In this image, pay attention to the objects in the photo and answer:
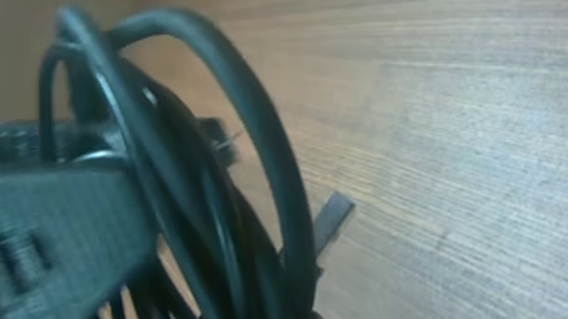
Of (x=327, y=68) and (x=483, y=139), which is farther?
(x=327, y=68)

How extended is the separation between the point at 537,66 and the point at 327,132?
6.26 inches

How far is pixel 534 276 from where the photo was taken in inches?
10.83

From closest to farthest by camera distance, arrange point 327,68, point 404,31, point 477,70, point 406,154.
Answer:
point 477,70 → point 406,154 → point 404,31 → point 327,68

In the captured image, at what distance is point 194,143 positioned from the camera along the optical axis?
88mm

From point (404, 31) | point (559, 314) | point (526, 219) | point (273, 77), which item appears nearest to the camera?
point (559, 314)

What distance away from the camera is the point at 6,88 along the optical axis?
837mm

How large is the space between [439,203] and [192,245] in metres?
0.265

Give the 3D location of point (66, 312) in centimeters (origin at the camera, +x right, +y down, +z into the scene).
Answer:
(-3.2, 2.2, 8.7)

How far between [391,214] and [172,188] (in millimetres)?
283

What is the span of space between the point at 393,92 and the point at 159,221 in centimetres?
31.9

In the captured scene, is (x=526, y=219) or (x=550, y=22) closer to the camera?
(x=526, y=219)

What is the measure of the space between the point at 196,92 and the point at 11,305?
52.4 cm

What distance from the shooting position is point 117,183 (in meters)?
0.086

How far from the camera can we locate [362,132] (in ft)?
1.311

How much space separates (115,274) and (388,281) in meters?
0.272

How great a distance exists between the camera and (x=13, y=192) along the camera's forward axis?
0.085 metres

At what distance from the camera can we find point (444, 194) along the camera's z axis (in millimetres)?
330

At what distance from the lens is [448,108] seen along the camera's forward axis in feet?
1.137

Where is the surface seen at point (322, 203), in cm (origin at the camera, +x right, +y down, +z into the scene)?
(2.5, 2.9, 40.4)

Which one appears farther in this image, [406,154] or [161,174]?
[406,154]

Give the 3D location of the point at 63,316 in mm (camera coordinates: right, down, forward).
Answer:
(-32, 23, 87)

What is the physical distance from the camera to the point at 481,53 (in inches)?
13.42
